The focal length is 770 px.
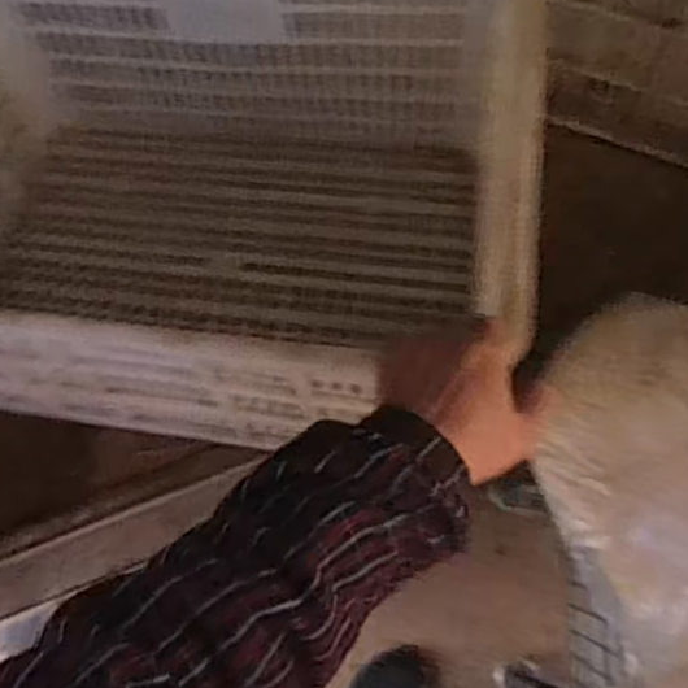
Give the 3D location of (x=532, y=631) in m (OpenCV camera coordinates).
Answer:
(0.280, 0.430, 1.290)

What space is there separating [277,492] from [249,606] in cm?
6.2

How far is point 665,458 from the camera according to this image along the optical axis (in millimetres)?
602

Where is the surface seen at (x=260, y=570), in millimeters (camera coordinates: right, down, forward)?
(-41, 103, 374)

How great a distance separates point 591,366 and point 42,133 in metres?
0.70

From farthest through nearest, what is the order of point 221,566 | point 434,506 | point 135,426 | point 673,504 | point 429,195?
1. point 429,195
2. point 135,426
3. point 673,504
4. point 434,506
5. point 221,566

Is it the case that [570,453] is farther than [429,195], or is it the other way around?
[429,195]

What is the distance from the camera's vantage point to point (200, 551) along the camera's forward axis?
15.44 inches

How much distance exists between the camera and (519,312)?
53.2 cm

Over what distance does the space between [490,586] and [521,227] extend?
0.87m

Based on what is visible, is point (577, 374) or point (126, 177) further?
point (126, 177)

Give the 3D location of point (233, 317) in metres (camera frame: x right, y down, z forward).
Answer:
(-0.128, -0.033, 0.868)

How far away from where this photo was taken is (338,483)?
408 millimetres

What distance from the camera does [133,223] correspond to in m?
0.91

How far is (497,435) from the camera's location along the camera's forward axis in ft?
1.53

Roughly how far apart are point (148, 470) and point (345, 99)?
47.0 cm

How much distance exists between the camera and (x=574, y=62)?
818 millimetres

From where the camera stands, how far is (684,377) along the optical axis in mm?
602

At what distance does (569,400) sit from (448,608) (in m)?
0.74

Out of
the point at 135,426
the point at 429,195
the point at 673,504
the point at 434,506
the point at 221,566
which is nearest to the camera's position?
the point at 221,566

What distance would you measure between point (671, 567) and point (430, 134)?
51.6 cm

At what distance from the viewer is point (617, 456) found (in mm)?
611

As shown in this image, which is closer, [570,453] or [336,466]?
[336,466]
